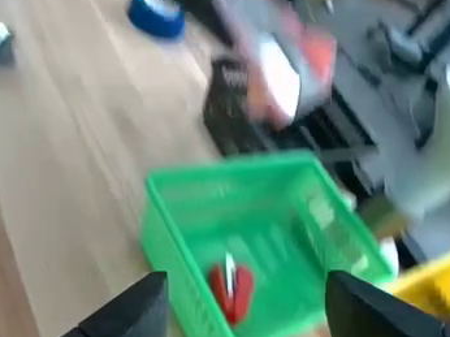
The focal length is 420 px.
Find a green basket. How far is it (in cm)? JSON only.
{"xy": [255, 208], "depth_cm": 33.3}
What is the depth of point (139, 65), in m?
0.389
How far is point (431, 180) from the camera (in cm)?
27.8
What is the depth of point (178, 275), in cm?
22.9
